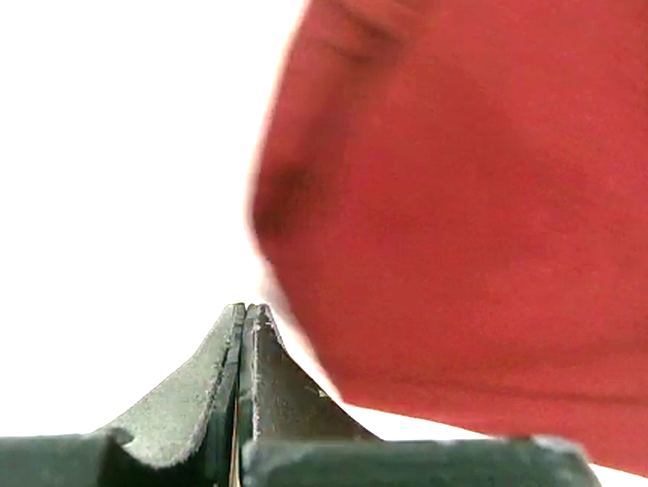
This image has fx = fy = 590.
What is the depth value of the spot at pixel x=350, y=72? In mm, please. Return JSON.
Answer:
{"result_mm": 152}
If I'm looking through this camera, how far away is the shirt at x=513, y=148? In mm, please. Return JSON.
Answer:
{"result_mm": 159}
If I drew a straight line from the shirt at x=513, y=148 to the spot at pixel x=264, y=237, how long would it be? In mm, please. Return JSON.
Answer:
{"result_mm": 71}
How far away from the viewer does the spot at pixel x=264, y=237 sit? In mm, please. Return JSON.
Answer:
{"result_mm": 163}
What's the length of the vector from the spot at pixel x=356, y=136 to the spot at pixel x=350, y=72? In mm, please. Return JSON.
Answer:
{"result_mm": 17}
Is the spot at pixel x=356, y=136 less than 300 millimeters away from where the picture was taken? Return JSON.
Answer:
{"result": true}
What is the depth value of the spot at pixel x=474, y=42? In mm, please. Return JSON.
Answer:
{"result_mm": 150}
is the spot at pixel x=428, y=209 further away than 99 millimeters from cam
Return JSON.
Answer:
{"result": true}
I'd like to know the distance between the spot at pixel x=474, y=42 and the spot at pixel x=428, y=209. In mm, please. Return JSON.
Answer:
{"result_mm": 45}
